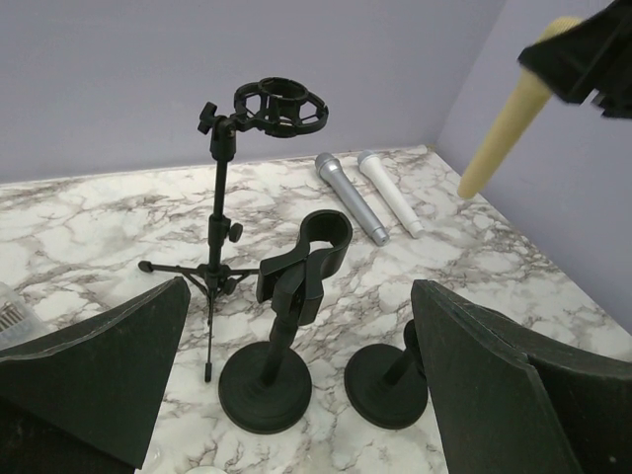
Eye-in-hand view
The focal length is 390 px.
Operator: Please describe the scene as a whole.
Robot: Several black stands, one of them with tripod legs and a ring-shaped holder, are arranged on a white surface with a marble pattern. Two microphone-shaped objects, one grey and one white, lie near the plain wall at the back. Dark gripper fingers extend into the foreground, and a blurred pale yellow rod attached to a black part appears at the upper right.
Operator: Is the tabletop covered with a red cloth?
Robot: No, it is not.
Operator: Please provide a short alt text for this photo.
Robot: Black stands and two microphone-shaped objects rest on a marble-patterned surface, with dark gripper fingers in the foreground.
Operator: Figure out the distance from the fingertips to the clip stand at (296, 279). Give it in meters. A rough figure will do. Format: JSON
Robot: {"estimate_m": 0.14}
